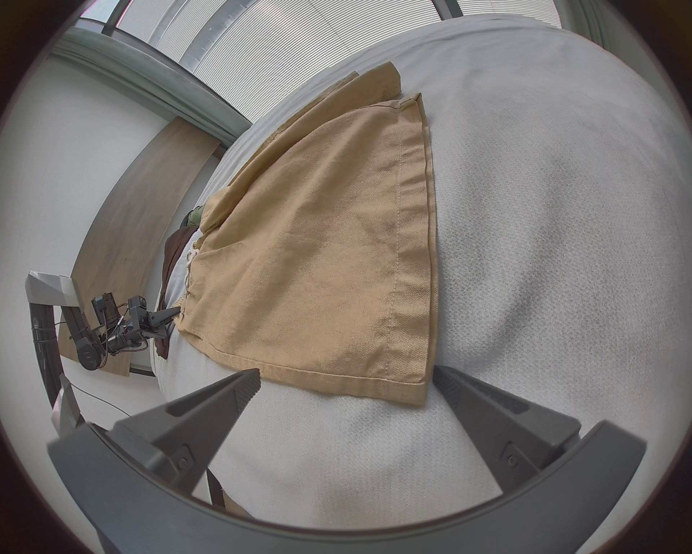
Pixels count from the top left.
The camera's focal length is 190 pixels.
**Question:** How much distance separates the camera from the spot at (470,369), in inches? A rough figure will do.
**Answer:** 3 inches

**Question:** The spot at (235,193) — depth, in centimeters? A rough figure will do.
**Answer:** 23 centimeters

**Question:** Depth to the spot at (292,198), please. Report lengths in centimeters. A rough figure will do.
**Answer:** 18 centimeters

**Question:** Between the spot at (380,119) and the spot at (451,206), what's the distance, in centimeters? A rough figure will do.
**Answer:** 11 centimeters

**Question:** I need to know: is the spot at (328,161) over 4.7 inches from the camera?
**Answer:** yes

